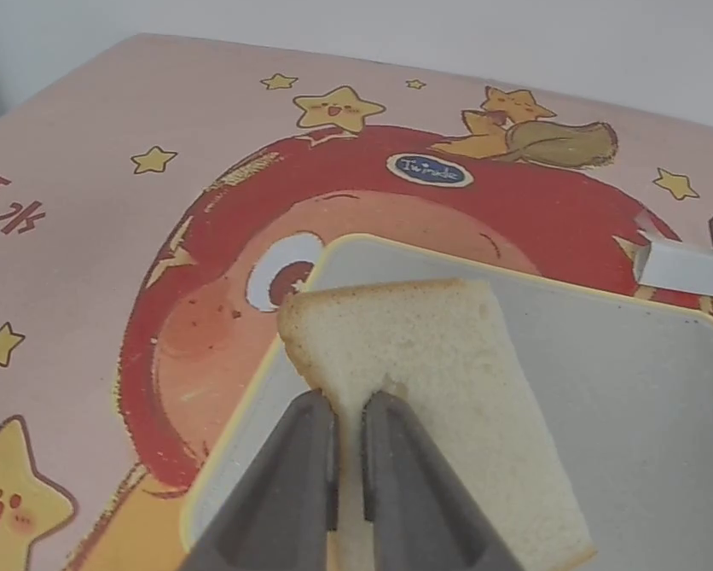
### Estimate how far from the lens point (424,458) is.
Approximately 3.1 inches.

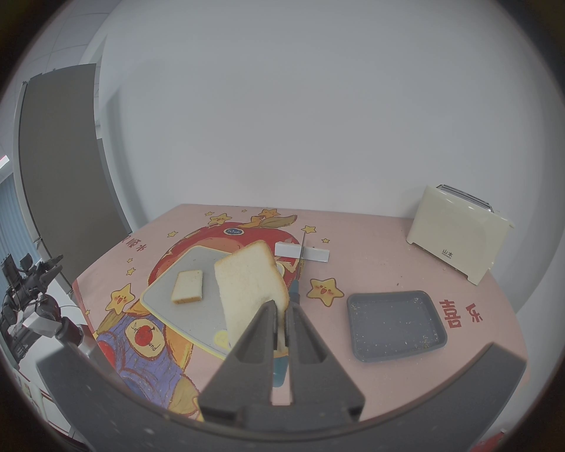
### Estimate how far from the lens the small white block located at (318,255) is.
Approximately 12.3 inches.

